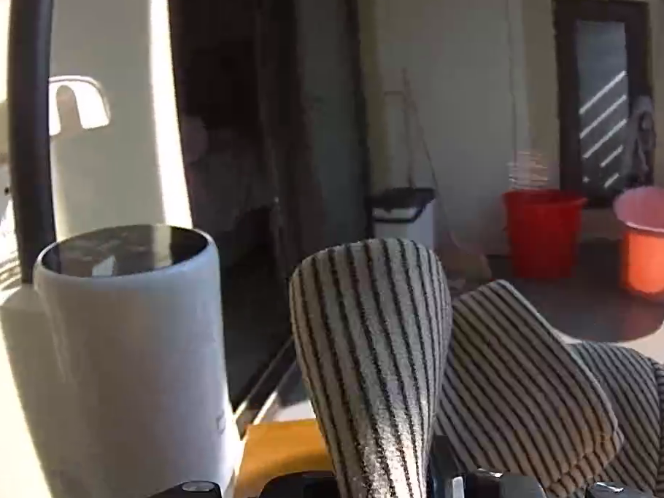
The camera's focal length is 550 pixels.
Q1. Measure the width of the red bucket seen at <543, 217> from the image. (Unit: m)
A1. 0.289m

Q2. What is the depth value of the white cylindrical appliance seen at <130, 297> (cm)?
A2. 25.6cm

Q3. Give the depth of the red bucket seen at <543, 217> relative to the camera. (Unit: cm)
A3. 208.7cm

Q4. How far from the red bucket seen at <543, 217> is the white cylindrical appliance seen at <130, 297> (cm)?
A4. 200.5cm

